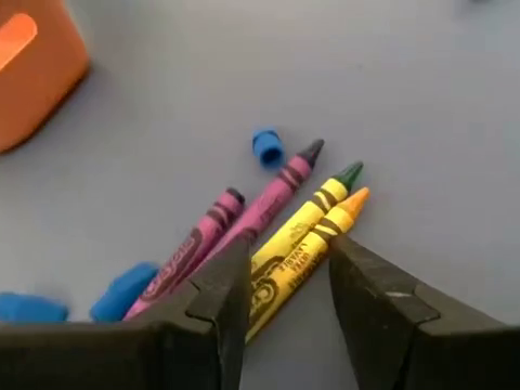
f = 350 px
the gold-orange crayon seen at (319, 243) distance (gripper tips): 8mm
